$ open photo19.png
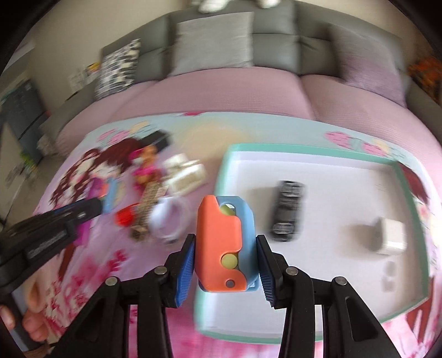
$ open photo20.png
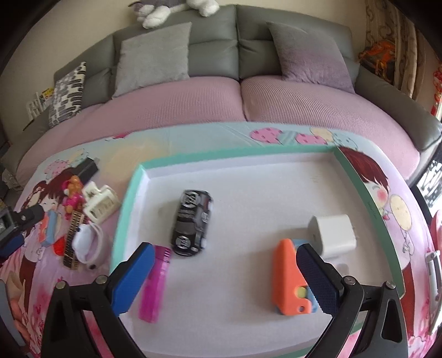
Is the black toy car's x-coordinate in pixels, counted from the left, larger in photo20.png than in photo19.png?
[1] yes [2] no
2
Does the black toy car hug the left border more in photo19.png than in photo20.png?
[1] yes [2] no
2
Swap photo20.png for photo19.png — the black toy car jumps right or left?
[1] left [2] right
2
